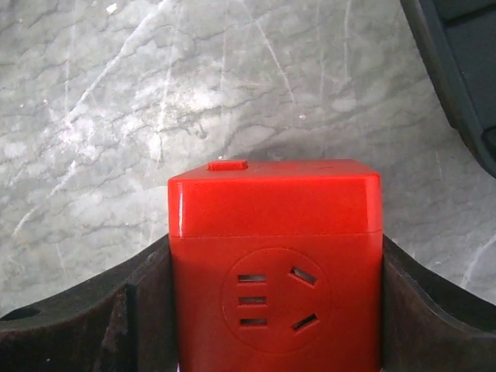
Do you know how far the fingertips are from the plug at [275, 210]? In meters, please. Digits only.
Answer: 0.040
